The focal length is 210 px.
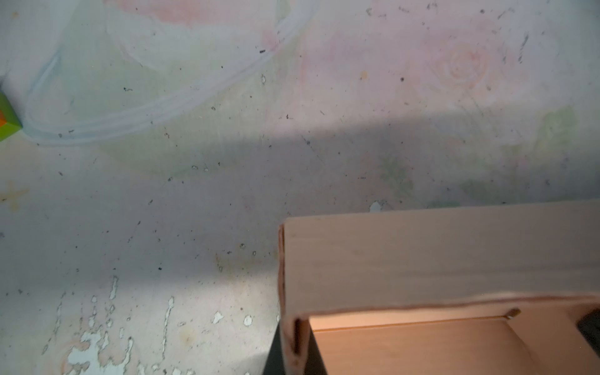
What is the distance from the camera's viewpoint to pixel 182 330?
0.16m

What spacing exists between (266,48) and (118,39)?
0.13 metres

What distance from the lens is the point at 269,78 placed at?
0.18 meters

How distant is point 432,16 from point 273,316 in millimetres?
275

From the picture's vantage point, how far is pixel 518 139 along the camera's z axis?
0.587 ft

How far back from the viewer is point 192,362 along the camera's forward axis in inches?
6.31

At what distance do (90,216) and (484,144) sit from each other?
329 mm

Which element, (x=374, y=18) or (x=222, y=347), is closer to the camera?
(x=222, y=347)

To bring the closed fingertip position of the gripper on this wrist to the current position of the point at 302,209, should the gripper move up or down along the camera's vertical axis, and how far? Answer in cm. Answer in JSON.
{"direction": "up", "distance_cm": 4.7}

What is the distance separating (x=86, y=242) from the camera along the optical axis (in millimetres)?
166

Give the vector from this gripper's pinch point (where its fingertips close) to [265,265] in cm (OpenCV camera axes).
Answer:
(-2.0, -0.6, 7.2)

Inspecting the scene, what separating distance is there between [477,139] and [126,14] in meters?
0.32

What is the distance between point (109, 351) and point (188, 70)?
0.22 meters

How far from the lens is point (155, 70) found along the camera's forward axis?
0.585 feet

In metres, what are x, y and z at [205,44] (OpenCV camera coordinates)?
(-0.074, -0.128, 0.181)

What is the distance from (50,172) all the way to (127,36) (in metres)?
0.12

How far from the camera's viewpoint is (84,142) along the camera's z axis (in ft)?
0.57

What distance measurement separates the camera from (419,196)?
0.568 feet

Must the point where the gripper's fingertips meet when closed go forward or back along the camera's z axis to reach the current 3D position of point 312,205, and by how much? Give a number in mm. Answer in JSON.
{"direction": "forward", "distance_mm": 77}

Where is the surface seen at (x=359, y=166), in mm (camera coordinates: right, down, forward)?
(56, -29, 174)

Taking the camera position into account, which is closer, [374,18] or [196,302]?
[196,302]

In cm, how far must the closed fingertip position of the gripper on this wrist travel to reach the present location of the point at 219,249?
9.4

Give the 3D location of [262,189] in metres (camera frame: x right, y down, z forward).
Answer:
(-0.024, -0.011, 0.171)

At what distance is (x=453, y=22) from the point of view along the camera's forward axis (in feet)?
0.61
